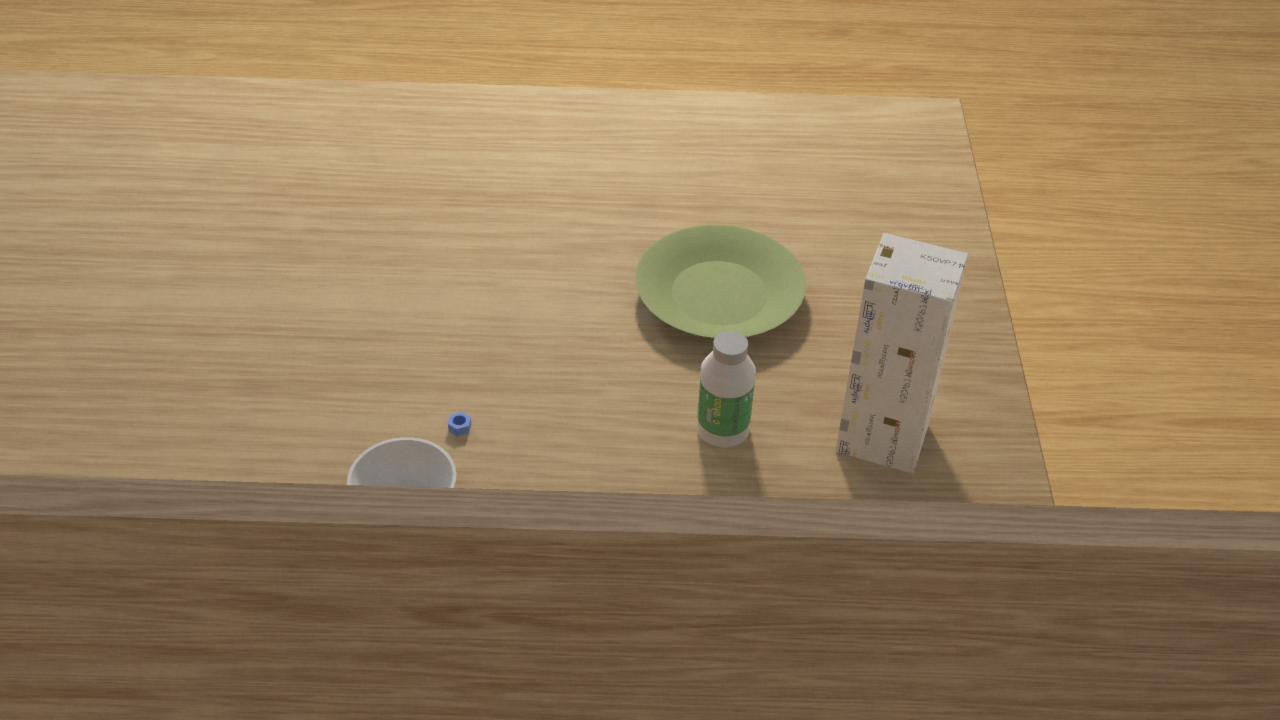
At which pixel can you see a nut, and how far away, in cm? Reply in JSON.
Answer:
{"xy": [459, 419], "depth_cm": 136.4}

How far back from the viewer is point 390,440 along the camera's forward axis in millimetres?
1303

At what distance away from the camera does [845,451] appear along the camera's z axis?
4.417ft

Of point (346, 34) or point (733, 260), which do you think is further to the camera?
point (346, 34)

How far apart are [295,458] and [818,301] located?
537mm

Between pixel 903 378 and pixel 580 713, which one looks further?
pixel 903 378

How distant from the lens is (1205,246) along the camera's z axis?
2.545m

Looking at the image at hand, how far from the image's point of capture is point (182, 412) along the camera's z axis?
136.9 cm

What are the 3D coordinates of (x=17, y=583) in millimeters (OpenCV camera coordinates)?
(-260, 93, 619)

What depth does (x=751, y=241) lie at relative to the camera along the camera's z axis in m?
1.534

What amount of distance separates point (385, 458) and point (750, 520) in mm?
763

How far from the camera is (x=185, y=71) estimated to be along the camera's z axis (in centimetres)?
284.7

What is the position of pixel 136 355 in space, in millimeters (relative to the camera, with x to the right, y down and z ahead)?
(-482, -4, 1420)

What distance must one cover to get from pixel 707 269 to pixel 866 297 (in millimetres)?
329

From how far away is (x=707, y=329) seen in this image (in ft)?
4.744

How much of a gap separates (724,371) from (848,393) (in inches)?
4.33

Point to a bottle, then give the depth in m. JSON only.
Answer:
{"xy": [726, 391], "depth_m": 1.301}

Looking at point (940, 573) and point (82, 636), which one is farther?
point (82, 636)

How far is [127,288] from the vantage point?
148.7 cm
